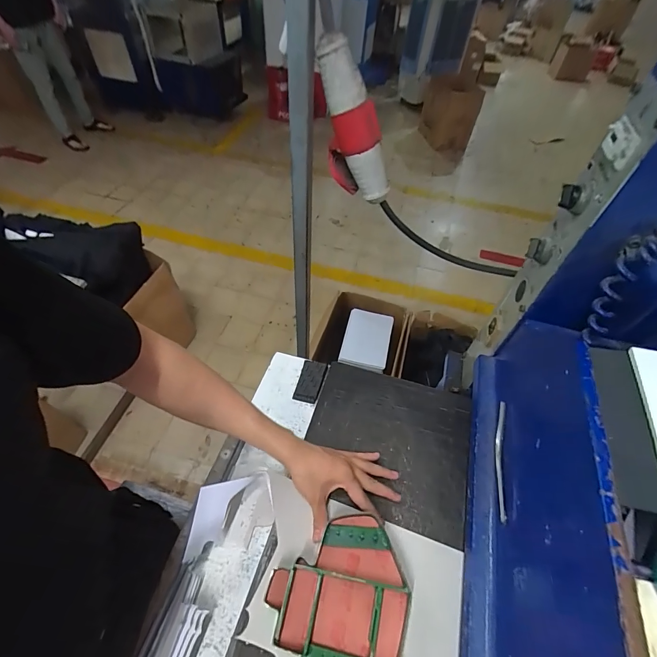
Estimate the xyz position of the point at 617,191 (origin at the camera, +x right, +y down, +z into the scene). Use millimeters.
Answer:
(283, -133, 342)

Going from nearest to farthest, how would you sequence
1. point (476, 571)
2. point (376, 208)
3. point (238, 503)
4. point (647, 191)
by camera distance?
point (647, 191) < point (476, 571) < point (238, 503) < point (376, 208)

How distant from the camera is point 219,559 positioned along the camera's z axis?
495 mm

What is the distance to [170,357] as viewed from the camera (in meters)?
0.434

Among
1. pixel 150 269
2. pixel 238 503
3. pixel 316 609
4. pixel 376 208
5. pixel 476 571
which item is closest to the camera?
pixel 476 571

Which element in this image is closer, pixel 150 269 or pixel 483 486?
pixel 483 486

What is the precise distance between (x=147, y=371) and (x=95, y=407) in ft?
4.889

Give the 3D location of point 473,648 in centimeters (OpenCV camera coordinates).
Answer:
(14.3, 31.7, 34.6)

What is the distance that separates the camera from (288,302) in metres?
2.070

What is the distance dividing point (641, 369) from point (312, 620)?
1.522ft

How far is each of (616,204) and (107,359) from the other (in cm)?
52.9

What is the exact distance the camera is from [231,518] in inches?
20.80

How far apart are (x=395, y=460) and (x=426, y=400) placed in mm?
127

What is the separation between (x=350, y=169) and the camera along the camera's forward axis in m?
0.566

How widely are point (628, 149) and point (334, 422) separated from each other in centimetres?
51.0

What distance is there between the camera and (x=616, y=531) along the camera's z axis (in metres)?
0.235

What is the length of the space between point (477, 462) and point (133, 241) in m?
1.570

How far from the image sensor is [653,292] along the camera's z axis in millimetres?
416

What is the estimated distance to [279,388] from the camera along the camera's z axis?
26.37 inches

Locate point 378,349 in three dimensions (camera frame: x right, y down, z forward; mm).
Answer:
(243, 106, 1700)

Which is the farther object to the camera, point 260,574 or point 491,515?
point 260,574

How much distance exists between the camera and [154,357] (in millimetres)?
425
